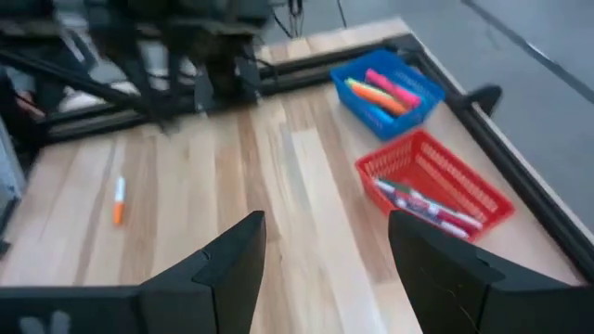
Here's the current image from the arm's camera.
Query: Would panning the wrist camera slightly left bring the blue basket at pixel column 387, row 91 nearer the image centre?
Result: no
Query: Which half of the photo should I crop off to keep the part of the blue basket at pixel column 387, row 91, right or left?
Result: left
